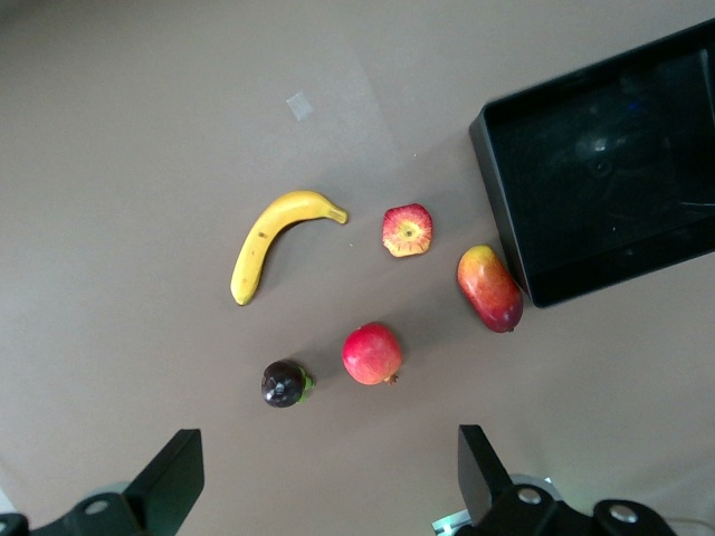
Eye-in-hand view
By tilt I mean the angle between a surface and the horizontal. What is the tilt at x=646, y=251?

87°

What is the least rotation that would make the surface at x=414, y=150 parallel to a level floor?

0°

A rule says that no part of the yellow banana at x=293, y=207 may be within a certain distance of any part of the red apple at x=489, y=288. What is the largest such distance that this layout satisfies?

155mm

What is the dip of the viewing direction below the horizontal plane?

79°

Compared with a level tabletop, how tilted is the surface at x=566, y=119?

0°

